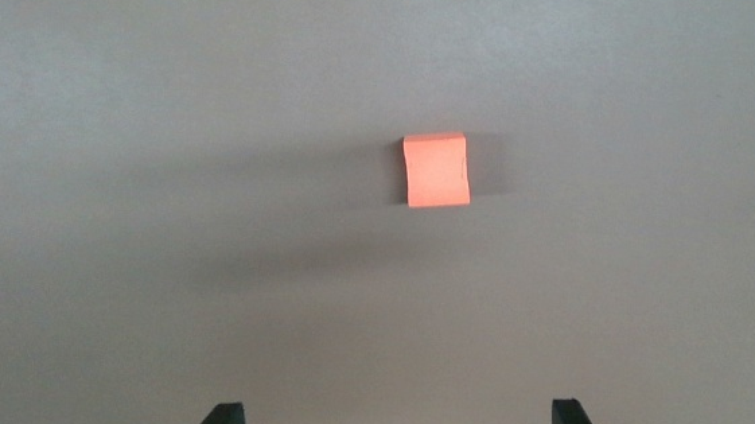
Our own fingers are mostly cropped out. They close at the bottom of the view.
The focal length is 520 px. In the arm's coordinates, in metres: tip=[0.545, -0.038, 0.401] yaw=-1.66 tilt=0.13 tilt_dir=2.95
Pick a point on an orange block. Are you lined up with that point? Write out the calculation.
Orange block: at (436, 171)
Going straight down, the gripper lands at: (424, 191)
Gap right in the picture ≈ 0.012 m
Gap up in the picture ≈ 0.019 m
Picture right, in the arm's axes = (cos(yaw), sin(yaw)) = (cos(-1.66), sin(-1.66)) = (-0.089, -0.996)
Picture up, in the arm's axes = (-sin(yaw), cos(yaw)) = (0.996, -0.089)
Move = gap right · picture right + gap up · picture up = 0.012 · (-0.089, -0.996) + 0.019 · (0.996, -0.089) = (0.018, -0.014) m
Goal = tip + move = (0.545, -0.038) + (0.018, -0.014) = (0.563, -0.052) m
Length of the move = √(0.018² + (-0.014)²) = 0.023 m
Lined up (within 0.02 m)? 0.023 ≥ 0.02, so no
